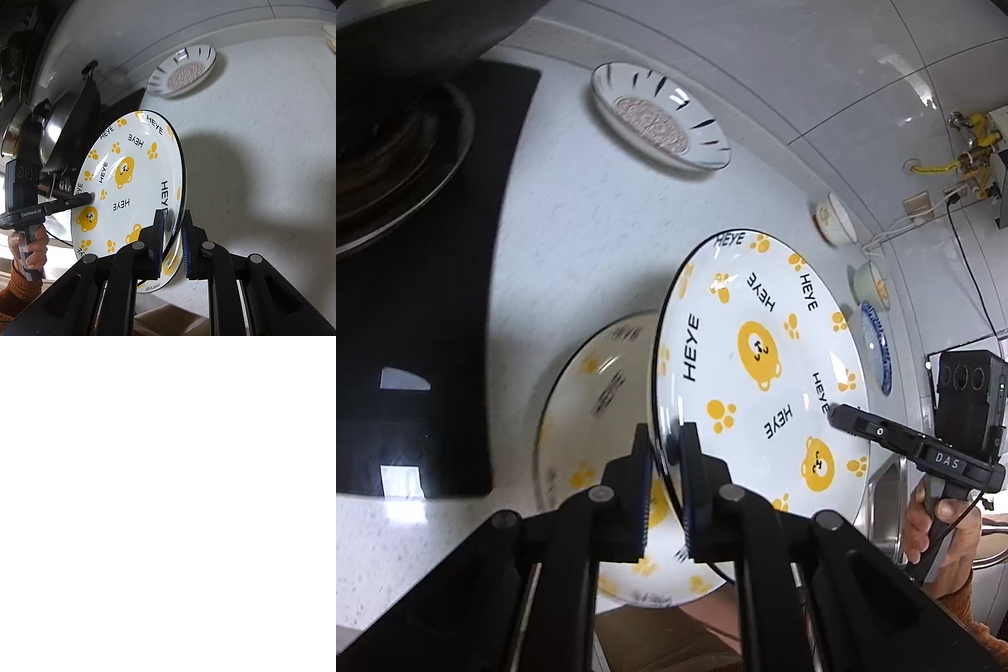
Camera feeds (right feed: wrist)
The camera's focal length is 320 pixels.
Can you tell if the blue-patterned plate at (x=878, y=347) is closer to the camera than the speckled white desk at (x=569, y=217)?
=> no
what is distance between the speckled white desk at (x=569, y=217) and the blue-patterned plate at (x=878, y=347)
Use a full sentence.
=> As the crow flies, the speckled white desk at (x=569, y=217) to the blue-patterned plate at (x=878, y=347) is 57 centimeters.
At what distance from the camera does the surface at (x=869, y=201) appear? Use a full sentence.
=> Seen from the camera, the surface at (x=869, y=201) lies at a depth of 63 centimeters.
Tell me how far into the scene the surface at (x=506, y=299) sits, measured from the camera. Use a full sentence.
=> From the viewpoint of this photo, the surface at (x=506, y=299) is 17 centimeters away.
